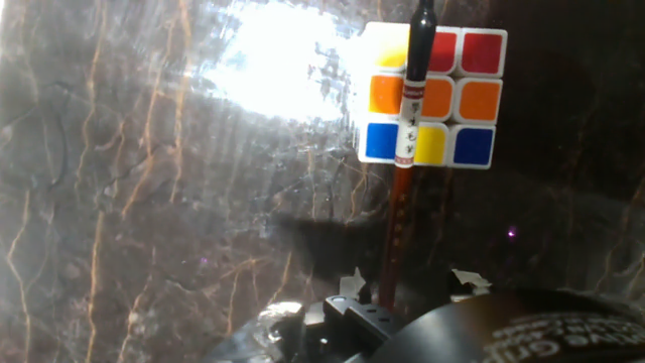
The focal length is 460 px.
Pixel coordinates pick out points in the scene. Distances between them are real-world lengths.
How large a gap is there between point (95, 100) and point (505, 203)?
224 millimetres

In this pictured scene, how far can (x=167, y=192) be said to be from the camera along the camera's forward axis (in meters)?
0.248

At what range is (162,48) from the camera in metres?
0.232

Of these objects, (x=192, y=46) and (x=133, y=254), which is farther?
(x=133, y=254)

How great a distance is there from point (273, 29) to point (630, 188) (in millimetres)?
207

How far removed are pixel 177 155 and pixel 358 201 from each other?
0.100 metres

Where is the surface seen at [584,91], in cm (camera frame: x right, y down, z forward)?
(13.1, -4.8, 23.6)

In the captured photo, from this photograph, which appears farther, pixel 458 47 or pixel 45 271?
pixel 45 271

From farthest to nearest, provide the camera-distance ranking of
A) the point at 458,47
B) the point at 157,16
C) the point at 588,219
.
the point at 588,219
the point at 157,16
the point at 458,47

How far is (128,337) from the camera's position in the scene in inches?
10.55

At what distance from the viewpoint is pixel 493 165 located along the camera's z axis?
0.245 metres

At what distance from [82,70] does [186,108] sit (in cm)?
5.6

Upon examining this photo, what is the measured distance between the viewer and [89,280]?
0.260 m

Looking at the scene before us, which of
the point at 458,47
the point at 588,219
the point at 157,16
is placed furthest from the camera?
the point at 588,219

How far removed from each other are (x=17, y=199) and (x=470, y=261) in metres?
0.252

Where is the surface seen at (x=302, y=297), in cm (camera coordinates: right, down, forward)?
(-1.5, 6.5, 26.2)

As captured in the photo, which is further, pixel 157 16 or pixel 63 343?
pixel 63 343

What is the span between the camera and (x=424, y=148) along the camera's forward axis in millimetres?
187

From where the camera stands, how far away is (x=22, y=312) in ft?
0.867

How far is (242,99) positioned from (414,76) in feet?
0.349

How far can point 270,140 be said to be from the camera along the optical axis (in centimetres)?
24.2

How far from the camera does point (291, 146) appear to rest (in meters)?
0.242

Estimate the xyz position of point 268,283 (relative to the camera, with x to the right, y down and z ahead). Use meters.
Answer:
(-0.034, 0.057, 0.260)
